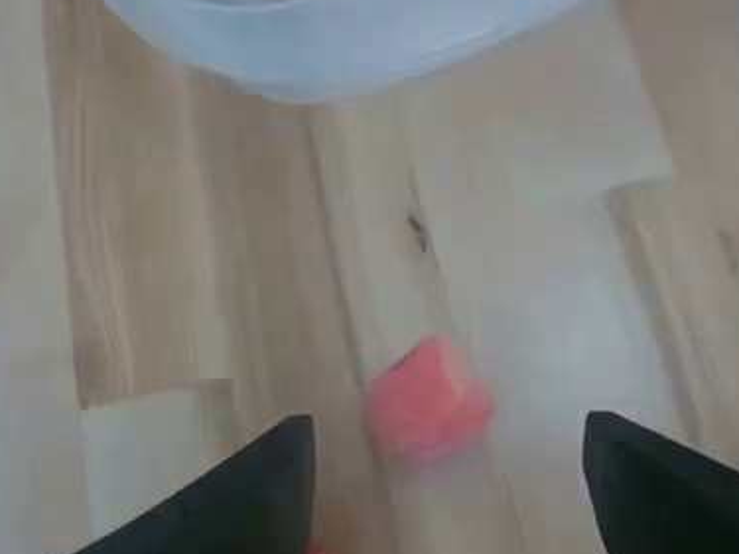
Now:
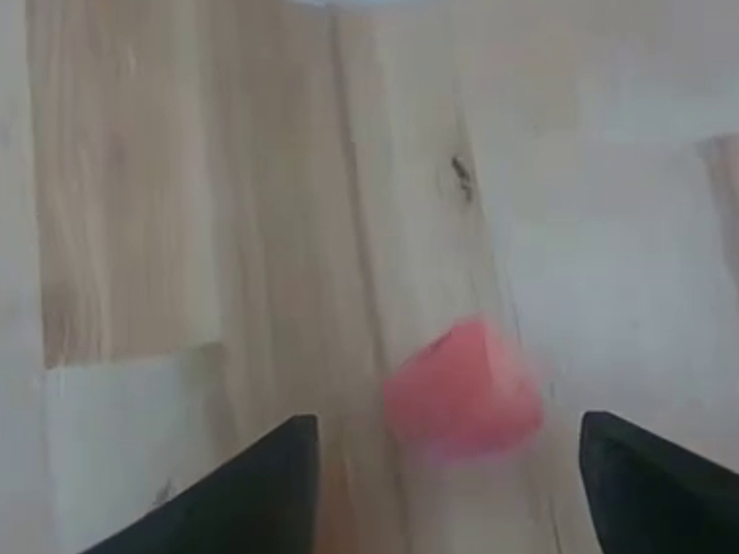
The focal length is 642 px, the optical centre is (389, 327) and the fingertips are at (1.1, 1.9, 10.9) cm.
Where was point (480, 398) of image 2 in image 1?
[441, 400]
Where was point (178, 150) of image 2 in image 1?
[183, 221]
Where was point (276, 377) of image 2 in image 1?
[273, 399]
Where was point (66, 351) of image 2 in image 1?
[96, 394]
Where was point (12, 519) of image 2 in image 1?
[54, 541]
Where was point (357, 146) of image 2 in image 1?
[331, 211]
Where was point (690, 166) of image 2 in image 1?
[596, 212]
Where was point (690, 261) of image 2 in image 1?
[602, 285]
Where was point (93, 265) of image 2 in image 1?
[116, 320]
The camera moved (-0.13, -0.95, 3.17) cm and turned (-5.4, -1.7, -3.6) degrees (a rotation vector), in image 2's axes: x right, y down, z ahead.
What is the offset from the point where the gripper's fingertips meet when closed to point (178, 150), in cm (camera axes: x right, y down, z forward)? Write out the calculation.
Same point in image 1: (183, 221)
Lens distortion: small
Corrected for the turn = (183, 221) rotated by (5.4, 1.7, 3.6) degrees = (209, 147)
Parallax in x = 209 - 178 = 31 px
Pixels from centre = 209 - 389 = -180 px
Depth = (focal length × move right - pixels from centre × move ahead) / parallax = (642 × (-0.13) - (-180) × 3.17) / 31 = (-83.46 - (-570.6)) / 31 = 487.14 / 31 = 15.7 cm
Right of the camera = (x - centre x) × depth / focal length = (178 - 389) × 15.7 / 642 = -5.2 cm
Down from the camera = (y - centre y) × depth / focal length = (150 - 327) × 15.7 / 642 = -4.3 cm
From the fingertips = (right, down, depth) - fingertips = (-5.2, -4.3, 15.7) - (1.1, 1.9, 10.9) = (-6.3, -6.2, 4.8) cm
Between the fingers? no
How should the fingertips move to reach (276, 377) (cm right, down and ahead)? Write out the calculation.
Same point in image 1: (273, 399)
Lens distortion: small
Corrected for the turn = (273, 399) rotated by (5.4, 1.7, 3.6) degrees = (291, 331)
Parallax in y = 331 - 377 = -46 px
Pixels from centre = 331 - 327 = 4 px
Depth = (focal length × move down - pixels from centre × move ahead) / parallax = (642 × (-0.95) - 4 × 3.17) / (-46) = (-609.9 - 12.68) / (-46) = -622.58 / (-46) = 13.5 cm
Right of the camera = (x - centre x) × depth / focal length = (276 - 389) × 13.5 / 642 = -2.4 cm
Down from the camera = (y - centre y) × depth / focal length = (377 - 327) × 13.5 / 642 = 1.1 cm
From the fingertips = (right, down, depth) - fingertips = (-2.4, 1.1, 13.5) - (1.1, 1.9, 10.9) = (-3.5, -0.8, 2.6) cm
Between the fingers? no
